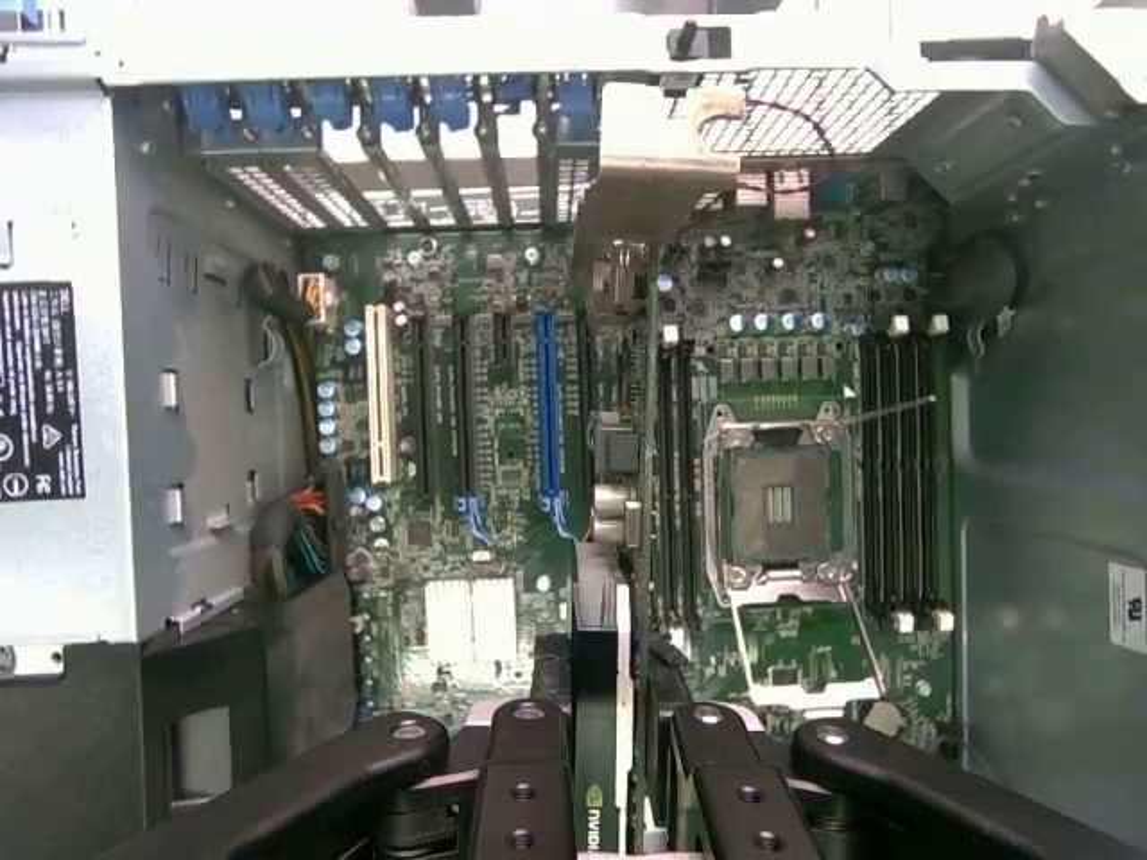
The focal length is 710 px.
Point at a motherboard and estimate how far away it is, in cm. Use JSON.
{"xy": [491, 386], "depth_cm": 35.3}
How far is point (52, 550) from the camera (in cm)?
20.5
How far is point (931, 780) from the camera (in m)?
0.088
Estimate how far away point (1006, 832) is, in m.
0.077
